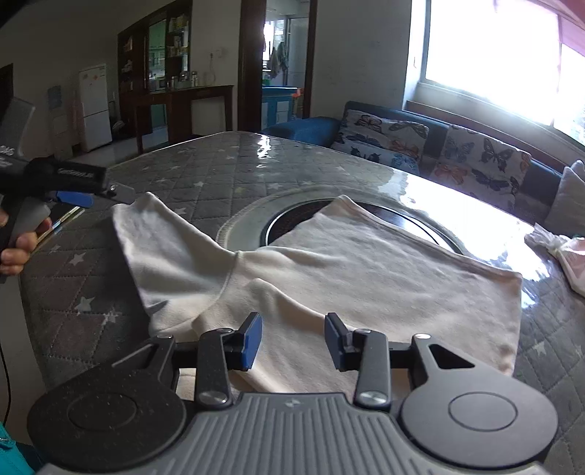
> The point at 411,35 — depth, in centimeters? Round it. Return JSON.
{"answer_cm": 135}
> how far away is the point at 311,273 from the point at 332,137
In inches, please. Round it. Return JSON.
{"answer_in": 67}
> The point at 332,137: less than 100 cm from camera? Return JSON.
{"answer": false}
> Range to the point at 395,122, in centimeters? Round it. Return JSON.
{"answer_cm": 156}
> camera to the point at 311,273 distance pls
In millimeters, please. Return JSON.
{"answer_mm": 267}
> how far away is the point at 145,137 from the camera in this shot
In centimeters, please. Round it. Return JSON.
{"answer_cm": 345}
